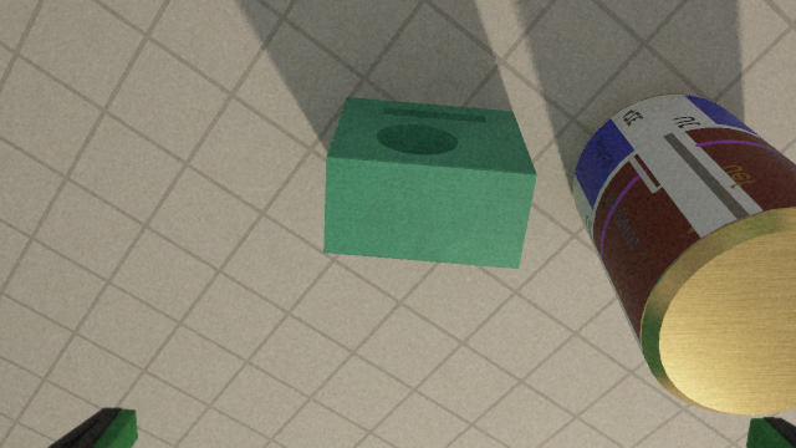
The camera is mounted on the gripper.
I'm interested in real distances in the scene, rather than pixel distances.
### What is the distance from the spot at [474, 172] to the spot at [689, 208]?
67 millimetres

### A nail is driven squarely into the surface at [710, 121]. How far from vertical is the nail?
90°

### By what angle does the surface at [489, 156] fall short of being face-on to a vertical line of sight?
90°

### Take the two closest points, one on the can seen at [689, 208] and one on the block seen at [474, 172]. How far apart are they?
29 millimetres

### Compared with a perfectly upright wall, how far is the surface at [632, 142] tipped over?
0°

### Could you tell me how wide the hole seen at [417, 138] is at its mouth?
30 millimetres

